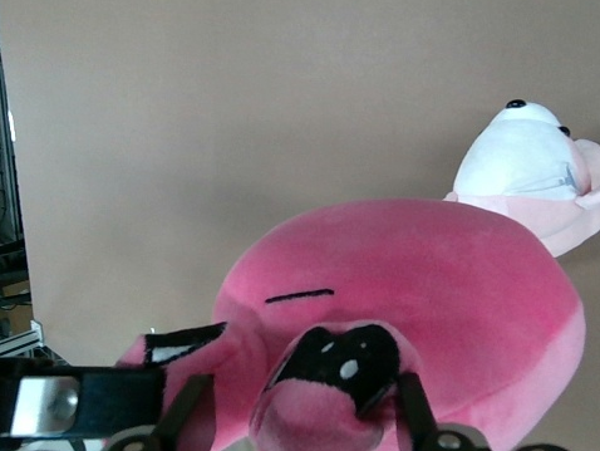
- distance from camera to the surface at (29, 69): 1162 mm
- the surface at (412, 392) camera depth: 138 mm
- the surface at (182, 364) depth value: 176 mm
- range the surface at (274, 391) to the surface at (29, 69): 1251 mm
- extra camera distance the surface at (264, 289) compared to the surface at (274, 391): 34 mm
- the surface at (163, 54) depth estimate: 843 mm
